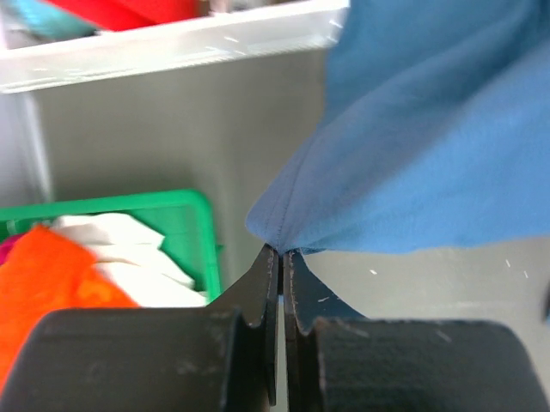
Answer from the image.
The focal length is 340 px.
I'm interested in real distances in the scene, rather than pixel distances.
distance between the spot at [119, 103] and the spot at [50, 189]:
4.7 inches
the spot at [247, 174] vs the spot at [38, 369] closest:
the spot at [38, 369]
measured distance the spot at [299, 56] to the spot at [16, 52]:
8.6 inches
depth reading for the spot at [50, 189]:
13.6 inches
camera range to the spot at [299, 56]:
12.0 inches
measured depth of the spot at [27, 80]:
11.7 inches
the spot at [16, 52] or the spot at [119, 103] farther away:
the spot at [119, 103]
